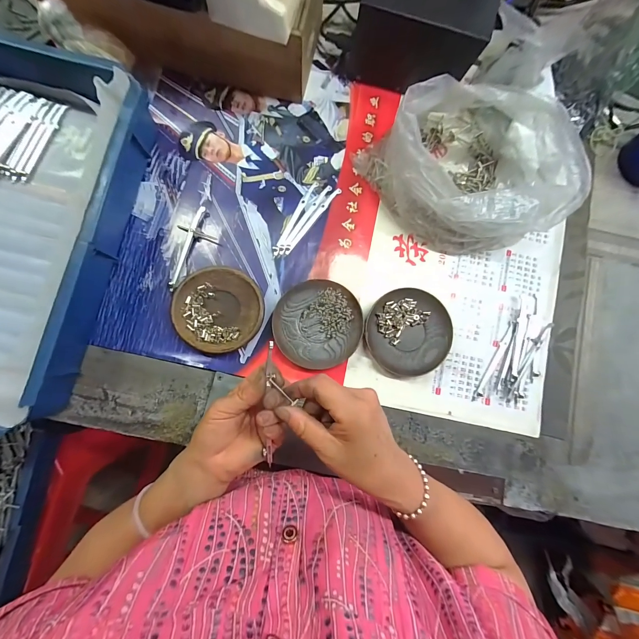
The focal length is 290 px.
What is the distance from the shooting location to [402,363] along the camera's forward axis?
39.7 cm

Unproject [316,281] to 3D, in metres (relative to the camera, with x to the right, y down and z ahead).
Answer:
(-0.004, -0.051, 0.397)

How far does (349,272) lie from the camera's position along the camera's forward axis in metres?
0.415

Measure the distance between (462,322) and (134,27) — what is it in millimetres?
572

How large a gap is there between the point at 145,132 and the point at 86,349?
289 millimetres

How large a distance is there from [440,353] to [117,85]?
498 millimetres

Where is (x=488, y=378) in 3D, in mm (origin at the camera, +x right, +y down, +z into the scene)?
(233, 81, 406)

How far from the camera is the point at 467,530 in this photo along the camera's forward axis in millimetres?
310

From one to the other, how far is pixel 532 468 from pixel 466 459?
0.302ft

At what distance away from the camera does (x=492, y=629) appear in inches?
8.84

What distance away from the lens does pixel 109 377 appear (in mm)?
383

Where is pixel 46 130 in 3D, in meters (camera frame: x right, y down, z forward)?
(-0.366, -0.253, 0.394)

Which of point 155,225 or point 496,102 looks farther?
point 155,225

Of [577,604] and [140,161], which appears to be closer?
[140,161]

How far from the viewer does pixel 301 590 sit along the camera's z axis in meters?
0.227

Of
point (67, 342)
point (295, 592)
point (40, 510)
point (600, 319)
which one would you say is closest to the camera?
point (295, 592)

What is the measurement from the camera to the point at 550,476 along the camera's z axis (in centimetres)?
39.6

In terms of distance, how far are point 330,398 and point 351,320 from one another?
0.171 meters

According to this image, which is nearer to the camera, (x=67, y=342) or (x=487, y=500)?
(x=67, y=342)

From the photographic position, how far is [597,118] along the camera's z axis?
437 millimetres

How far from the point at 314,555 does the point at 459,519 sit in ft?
0.548

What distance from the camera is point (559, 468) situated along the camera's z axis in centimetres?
39.8

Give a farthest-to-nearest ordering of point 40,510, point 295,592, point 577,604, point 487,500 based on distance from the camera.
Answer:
point 577,604, point 40,510, point 487,500, point 295,592
